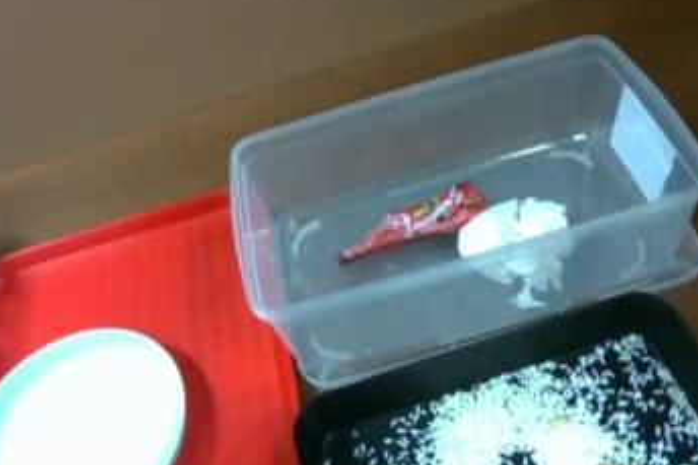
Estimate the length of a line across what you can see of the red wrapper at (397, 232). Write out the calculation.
Physical size ≈ 13.3 cm
Edge pixels: (337, 259), (482, 196)
Size in pixels = sqrt((482 - 337)^2 + (259 - 196)^2) = 158 px
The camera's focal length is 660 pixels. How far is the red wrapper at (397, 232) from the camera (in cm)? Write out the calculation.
Depth = focal length * physical size / size in pixels = 660 * 13.3 / 158 = 55.6 cm
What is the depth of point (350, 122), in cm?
52.9
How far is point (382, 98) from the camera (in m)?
0.525
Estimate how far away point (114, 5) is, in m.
0.631
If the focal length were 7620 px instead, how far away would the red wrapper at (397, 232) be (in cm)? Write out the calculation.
Depth = focal length * physical size / size in pixels = 7620 * 13.3 / 158 = 641.4 cm
